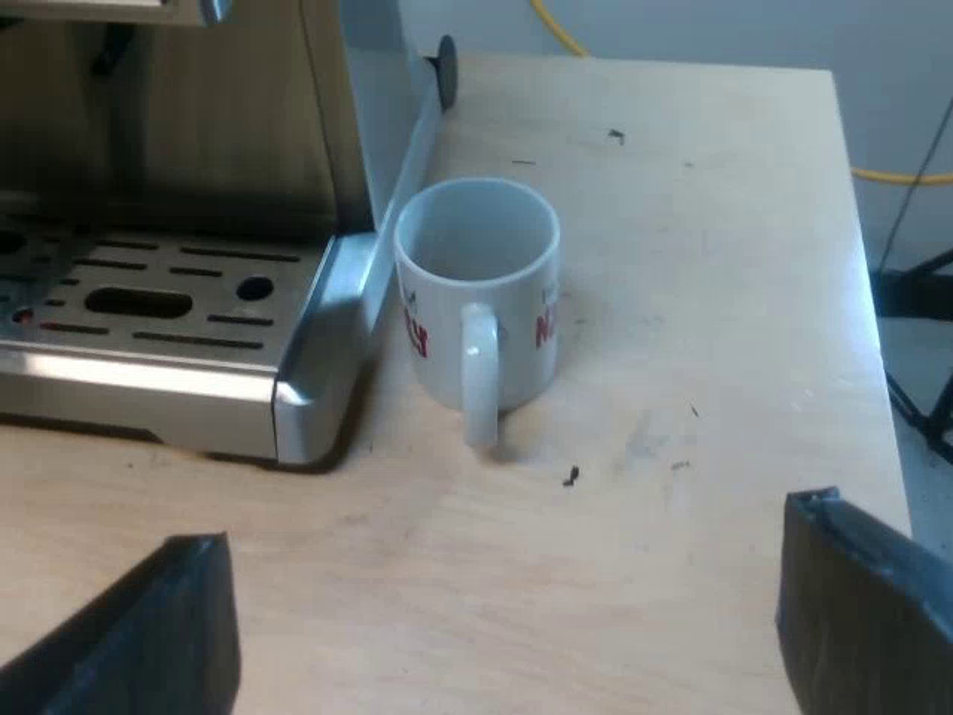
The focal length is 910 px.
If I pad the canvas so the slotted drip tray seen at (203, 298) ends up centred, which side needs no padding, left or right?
Right.

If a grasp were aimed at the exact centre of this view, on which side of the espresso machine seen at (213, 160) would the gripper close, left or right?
Right.

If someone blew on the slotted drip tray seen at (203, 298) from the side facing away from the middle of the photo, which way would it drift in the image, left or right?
Right.

